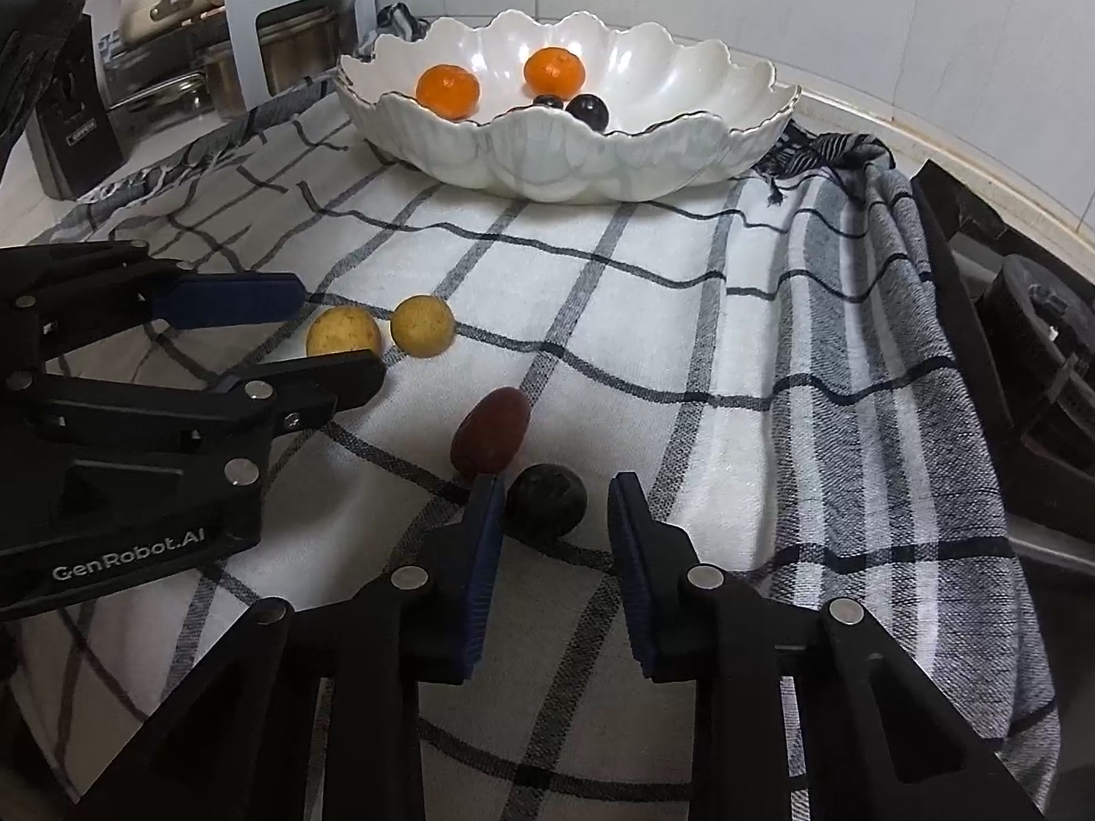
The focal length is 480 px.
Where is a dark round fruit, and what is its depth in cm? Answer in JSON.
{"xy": [547, 497], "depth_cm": 12.4}
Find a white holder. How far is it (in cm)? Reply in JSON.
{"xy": [239, 22], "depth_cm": 25.9}
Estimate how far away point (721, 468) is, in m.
0.14
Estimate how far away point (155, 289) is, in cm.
11.0
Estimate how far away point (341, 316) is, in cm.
15.0
